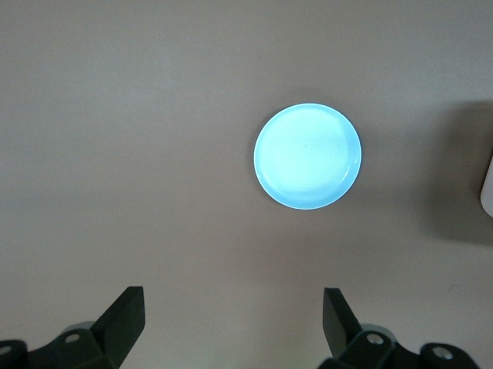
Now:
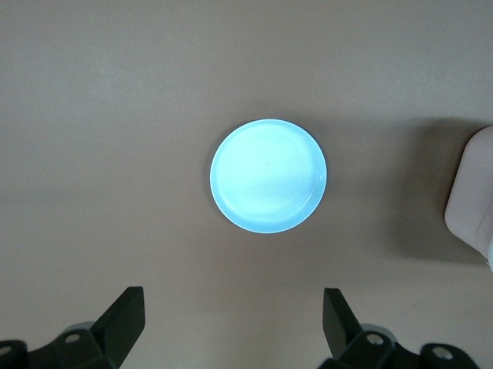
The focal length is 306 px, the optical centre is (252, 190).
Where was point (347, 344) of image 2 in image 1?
on the gripper
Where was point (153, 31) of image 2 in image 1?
[207, 28]
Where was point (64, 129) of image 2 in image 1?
[131, 115]
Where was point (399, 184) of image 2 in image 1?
[433, 165]
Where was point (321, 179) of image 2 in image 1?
[356, 159]
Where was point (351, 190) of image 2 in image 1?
[385, 171]
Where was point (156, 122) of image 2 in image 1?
[207, 107]
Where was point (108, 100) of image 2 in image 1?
[168, 89]
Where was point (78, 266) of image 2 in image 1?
[136, 236]
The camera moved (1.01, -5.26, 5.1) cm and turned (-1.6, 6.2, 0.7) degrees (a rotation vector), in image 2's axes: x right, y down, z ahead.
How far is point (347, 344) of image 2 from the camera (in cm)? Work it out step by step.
In image 1: it moves with the camera, so can't triangulate
Depth by eye ≈ 11.2 cm
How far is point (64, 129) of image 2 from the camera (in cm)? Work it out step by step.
In image 1: (131, 115)
Lens distortion: small
With the camera's turn undone = (131, 115) rotated by (1.6, -6.2, -0.7) degrees = (89, 104)
Parallax in x = 89 - 64 = 25 px
Pixels from centre = 89 - 252 = -163 px
Depth = (focal length × move right - pixels from centre × move ahead) / parallax = (306 × 1.01 - (-163) × 5.1) / 25 = (309.06 - (-831.3)) / 25 = 1140.36 / 25 = 45.6 cm
